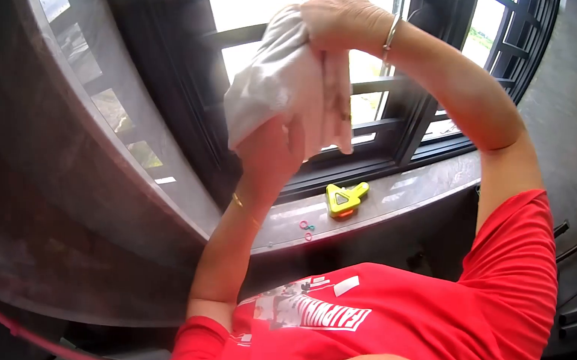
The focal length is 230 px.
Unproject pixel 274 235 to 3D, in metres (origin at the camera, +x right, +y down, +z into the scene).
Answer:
(-0.035, 0.139, 0.575)

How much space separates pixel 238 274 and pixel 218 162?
24.3 centimetres

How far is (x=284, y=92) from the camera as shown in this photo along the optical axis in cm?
24.2

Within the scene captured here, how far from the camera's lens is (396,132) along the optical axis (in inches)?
22.05

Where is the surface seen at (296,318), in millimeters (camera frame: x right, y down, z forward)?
(11, 163, 239)

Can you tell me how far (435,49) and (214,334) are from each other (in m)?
0.40

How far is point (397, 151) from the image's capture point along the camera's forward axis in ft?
2.00

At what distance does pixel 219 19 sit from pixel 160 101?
18.6 centimetres

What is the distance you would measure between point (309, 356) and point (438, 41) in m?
0.32

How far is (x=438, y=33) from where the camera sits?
282mm

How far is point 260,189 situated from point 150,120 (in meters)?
0.18

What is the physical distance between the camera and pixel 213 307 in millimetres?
291

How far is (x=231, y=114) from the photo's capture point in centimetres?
27.8

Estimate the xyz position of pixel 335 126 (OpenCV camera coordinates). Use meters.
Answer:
(0.080, -0.090, 0.379)

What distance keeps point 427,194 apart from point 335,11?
2.009 ft

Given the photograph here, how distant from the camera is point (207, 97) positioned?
0.38m

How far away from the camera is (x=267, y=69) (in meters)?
0.24

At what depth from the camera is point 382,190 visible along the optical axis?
0.64 m
